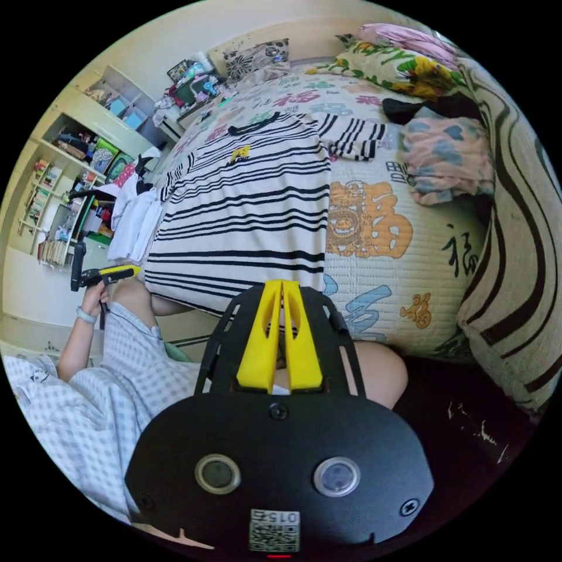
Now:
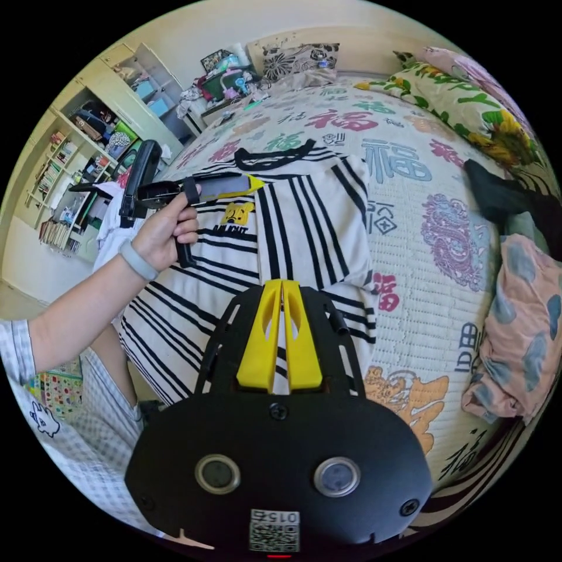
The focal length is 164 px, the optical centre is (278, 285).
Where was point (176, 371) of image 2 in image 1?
[209, 247]
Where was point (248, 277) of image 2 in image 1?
[255, 173]
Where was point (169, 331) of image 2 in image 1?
[201, 226]
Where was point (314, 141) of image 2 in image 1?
[279, 112]
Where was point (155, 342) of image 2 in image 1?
[188, 243]
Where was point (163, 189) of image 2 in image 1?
moved
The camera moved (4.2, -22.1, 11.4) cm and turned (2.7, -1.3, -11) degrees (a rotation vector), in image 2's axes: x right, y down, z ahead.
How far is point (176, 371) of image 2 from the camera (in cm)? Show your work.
Same point in image 1: (209, 247)
Lens distortion: too large to triangulate
Depth by eye ~ 20.6 cm
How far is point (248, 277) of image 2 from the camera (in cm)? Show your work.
Same point in image 1: (255, 173)
Lens distortion: too large to triangulate
Depth by eye ~ 20.7 cm
